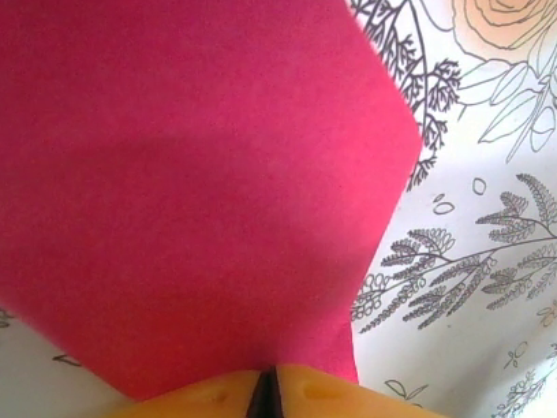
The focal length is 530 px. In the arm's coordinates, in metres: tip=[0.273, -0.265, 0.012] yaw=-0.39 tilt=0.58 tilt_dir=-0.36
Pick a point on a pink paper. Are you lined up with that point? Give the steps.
Pink paper: pixel (101, 81)
Going straight down, the gripper lands at: (263, 386)
Error right in the picture ≈ -0.021 m
Error up in the picture ≈ 0.058 m
Picture right, in the arm's axes = (cos(yaw), sin(yaw)) = (cos(-0.39), sin(-0.39)) = (0.925, -0.380)
Picture up, in the arm's axes = (-sin(yaw), cos(yaw)) = (0.380, 0.925)
Move = error right × picture right + error up × picture up = -0.021 × (0.925, -0.380) + 0.058 × (0.380, 0.925) = (0.003, 0.062) m
Target = tip + move = (0.273, -0.265) + (0.003, 0.062) = (0.276, -0.203) m
Length of the move = √(0.003² + 0.062²) = 0.062 m
Lined up (within 0.02 m)? 0.062 ≥ 0.02, so no
